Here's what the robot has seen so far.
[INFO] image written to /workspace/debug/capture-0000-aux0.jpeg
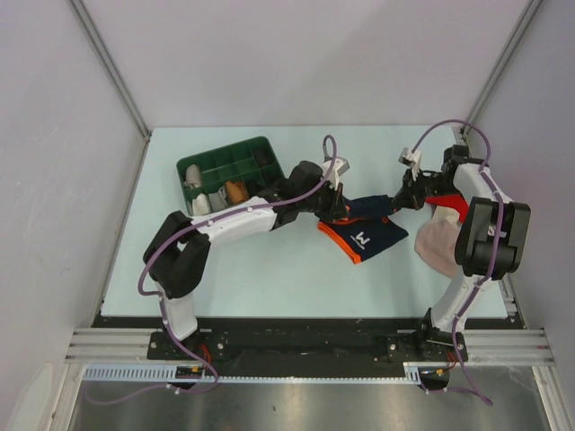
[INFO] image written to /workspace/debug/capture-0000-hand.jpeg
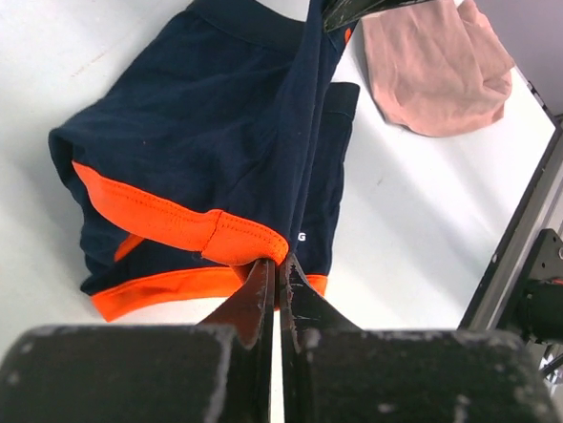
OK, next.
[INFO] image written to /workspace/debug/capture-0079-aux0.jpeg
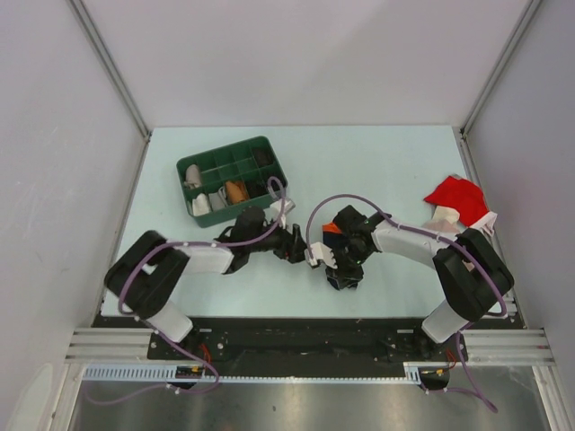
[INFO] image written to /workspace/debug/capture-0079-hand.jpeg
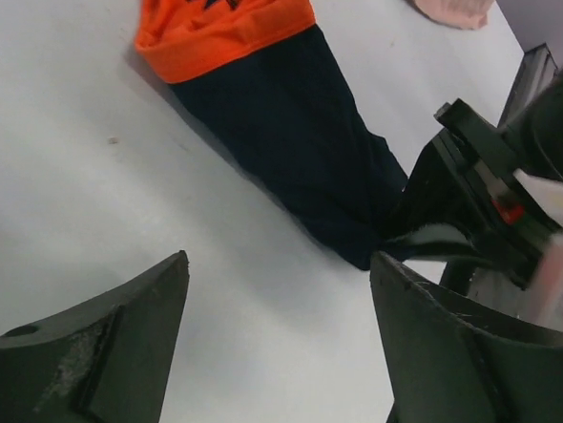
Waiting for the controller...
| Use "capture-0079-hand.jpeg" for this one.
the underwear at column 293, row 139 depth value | 8.3 inches. |
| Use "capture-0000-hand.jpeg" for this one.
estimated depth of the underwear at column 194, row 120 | 10.4 inches. |
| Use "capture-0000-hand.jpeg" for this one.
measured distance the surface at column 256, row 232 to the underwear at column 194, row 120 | 6.0 inches. |
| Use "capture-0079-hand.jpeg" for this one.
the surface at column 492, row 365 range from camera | 2.5 inches. |
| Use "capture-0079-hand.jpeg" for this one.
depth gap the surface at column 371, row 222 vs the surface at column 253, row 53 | 1.7 inches. |
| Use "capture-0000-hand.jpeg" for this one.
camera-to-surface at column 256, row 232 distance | 5.5 inches. |
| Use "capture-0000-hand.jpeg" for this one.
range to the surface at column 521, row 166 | 17.7 inches. |
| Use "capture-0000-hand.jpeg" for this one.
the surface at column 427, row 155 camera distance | 15.1 inches. |
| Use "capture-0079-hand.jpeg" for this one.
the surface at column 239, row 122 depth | 7.9 inches. |
